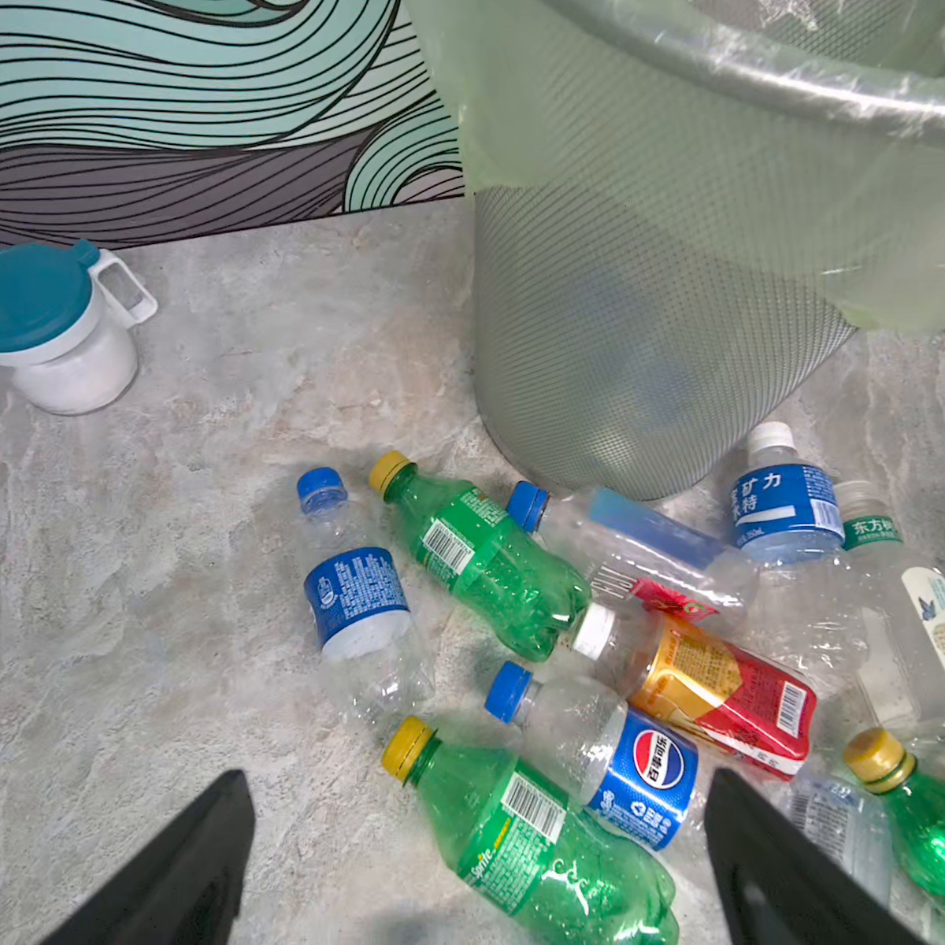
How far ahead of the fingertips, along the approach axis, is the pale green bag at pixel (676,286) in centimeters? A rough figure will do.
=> 16
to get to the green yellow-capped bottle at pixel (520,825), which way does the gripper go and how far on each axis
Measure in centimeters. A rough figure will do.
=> right: 2; down: 16; forward: 10
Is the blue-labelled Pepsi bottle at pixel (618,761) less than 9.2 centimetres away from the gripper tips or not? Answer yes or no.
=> no
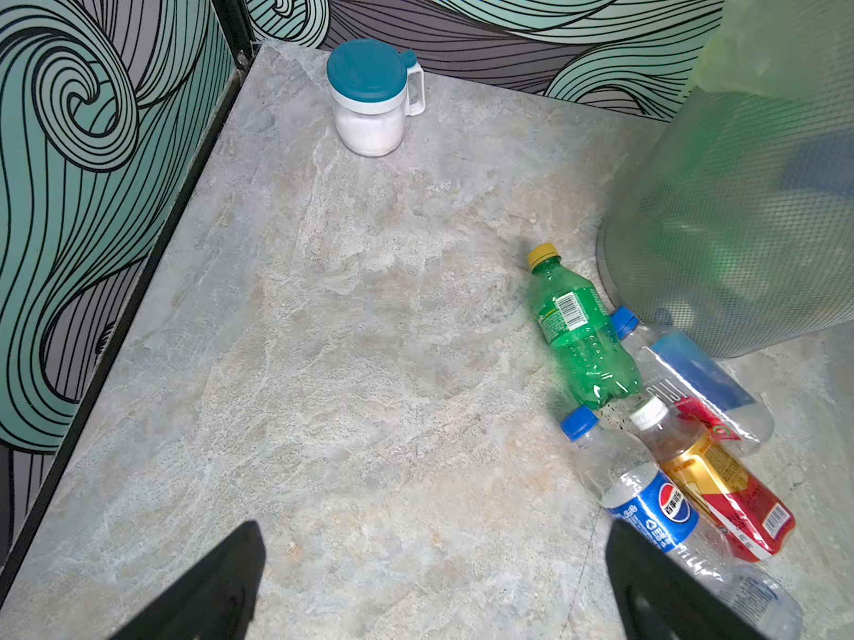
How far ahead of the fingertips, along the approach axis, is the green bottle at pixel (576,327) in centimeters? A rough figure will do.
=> 23
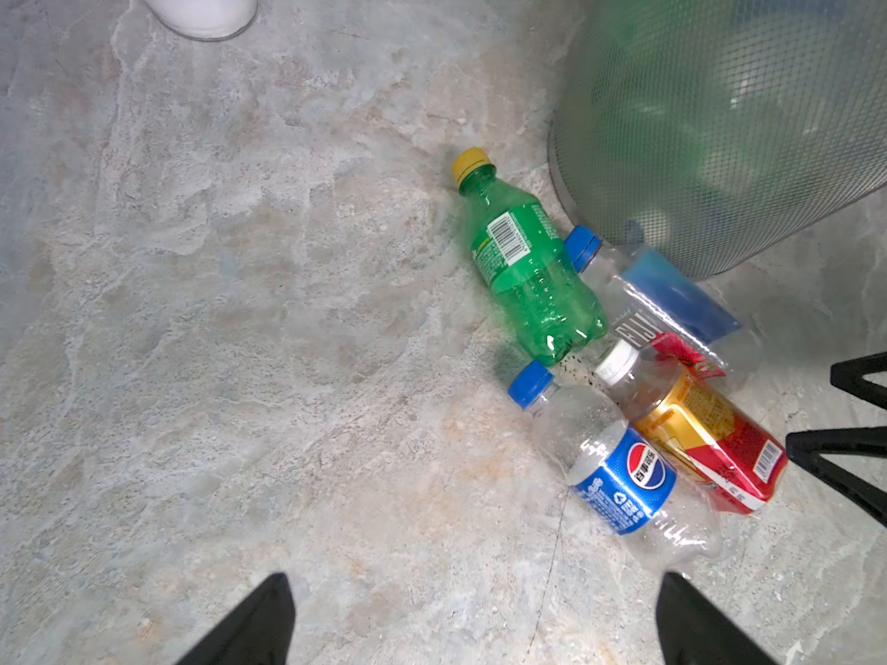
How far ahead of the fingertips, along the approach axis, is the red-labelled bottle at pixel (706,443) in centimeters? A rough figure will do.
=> 16
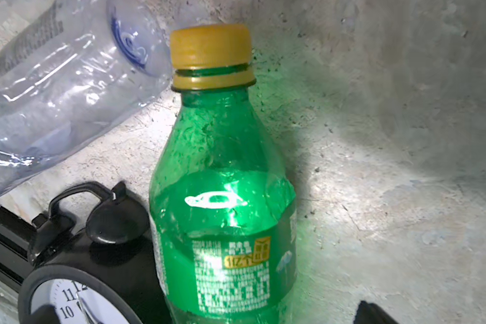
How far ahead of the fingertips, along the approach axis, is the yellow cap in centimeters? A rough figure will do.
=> 5
